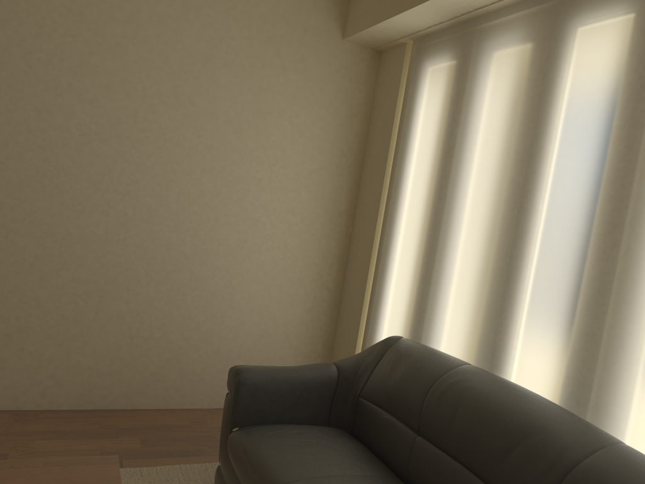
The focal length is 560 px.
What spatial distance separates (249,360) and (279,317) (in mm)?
354

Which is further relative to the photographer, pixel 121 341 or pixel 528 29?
pixel 121 341

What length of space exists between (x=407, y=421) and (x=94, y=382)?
208cm

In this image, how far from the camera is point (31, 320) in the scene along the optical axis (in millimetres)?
3267

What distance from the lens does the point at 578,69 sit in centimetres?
230

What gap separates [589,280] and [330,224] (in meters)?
2.08

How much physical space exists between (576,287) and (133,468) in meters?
2.29

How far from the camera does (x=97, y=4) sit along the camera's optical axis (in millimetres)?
3186

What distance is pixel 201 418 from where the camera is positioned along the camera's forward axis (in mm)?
3599

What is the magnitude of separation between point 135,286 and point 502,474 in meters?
2.44

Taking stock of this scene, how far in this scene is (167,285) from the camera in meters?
3.55

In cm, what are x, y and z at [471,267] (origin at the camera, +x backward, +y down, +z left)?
(-276, 13, -74)

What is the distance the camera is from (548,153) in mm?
2391

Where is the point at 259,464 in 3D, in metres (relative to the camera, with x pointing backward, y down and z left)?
(-2.23, 0.89, 0.25)

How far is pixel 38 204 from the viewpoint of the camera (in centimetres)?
320

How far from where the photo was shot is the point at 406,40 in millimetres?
3555

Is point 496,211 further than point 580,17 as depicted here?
Yes

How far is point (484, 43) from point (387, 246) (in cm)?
130

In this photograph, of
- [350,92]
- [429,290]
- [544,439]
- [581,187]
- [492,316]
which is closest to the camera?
[544,439]

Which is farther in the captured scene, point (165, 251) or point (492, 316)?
point (165, 251)

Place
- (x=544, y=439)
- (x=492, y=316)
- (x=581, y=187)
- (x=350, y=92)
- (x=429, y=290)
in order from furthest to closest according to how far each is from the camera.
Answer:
(x=350, y=92) > (x=429, y=290) > (x=492, y=316) > (x=581, y=187) > (x=544, y=439)

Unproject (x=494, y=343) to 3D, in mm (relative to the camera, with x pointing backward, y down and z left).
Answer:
(-2553, 462, -787)

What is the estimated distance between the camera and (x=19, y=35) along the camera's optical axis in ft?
10.0
